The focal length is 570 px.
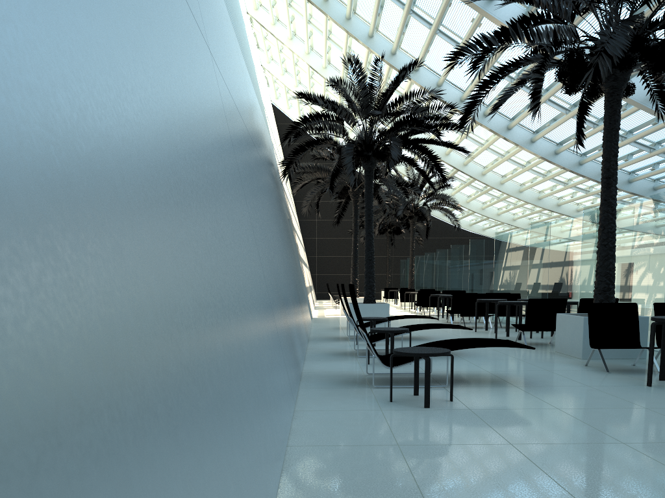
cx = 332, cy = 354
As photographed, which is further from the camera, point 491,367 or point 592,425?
point 491,367

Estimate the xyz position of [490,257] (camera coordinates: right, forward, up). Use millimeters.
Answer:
(5270, 18871, 3241)

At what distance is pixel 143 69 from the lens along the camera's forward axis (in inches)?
88.1

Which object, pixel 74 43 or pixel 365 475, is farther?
pixel 365 475

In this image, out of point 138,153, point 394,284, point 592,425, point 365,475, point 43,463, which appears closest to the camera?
point 43,463

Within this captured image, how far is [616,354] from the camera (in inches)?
339

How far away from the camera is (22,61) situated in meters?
1.15

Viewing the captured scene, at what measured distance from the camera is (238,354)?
2923 millimetres

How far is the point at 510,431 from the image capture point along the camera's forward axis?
14.6ft

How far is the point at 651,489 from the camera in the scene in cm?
319

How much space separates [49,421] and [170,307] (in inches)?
36.9

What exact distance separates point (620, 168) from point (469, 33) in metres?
7.47

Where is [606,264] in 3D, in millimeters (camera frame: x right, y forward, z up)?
(4308, 8889, 1404)

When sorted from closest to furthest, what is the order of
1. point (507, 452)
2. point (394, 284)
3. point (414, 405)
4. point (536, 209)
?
point (507, 452), point (414, 405), point (536, 209), point (394, 284)

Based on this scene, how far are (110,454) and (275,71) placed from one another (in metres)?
33.8

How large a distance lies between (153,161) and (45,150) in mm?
936

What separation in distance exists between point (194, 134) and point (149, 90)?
2.90 ft

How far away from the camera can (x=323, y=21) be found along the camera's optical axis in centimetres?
2086

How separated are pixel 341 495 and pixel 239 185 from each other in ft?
9.73

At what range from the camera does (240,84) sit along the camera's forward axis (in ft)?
27.4

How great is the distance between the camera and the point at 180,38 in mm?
3395

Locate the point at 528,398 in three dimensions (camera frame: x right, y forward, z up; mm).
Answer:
(1977, 5717, -448)

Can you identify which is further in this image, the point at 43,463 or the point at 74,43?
the point at 74,43
